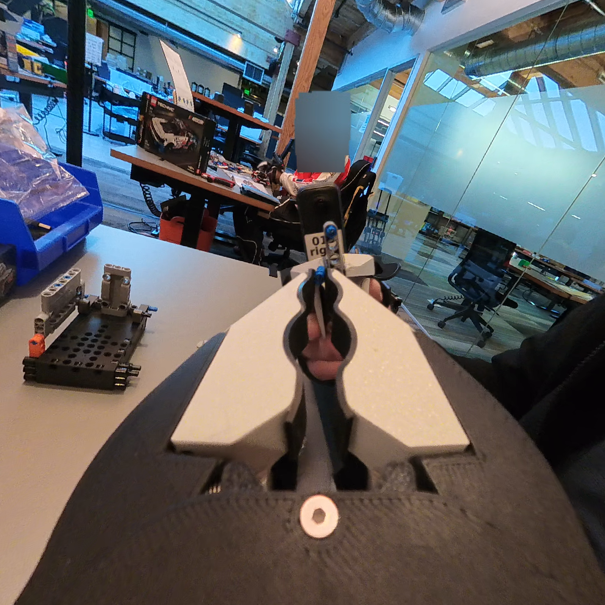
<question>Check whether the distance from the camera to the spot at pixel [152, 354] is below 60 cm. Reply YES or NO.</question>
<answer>YES</answer>
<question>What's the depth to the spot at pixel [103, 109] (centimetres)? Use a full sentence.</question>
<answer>From the lens, the spot at pixel [103, 109] is about 452.5 cm away.</answer>
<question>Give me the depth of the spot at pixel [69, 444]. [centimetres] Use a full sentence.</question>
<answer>In this image, the depth of the spot at pixel [69, 444] is roughly 23.7 cm.</answer>
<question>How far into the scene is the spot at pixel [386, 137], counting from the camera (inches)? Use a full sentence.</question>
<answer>In this image, the depth of the spot at pixel [386, 137] is roughly 154.4 in.</answer>
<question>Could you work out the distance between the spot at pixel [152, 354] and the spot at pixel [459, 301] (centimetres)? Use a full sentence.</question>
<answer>As the crow flies, the spot at pixel [152, 354] to the spot at pixel [459, 301] is 361.5 cm.</answer>
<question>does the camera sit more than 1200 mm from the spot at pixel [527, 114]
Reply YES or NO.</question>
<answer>YES</answer>
